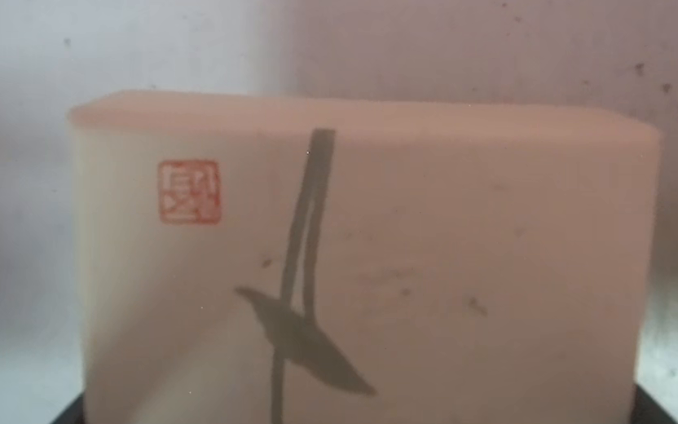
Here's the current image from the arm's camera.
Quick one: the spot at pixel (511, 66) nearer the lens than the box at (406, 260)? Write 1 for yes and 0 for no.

0

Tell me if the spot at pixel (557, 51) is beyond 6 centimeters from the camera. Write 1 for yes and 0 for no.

1

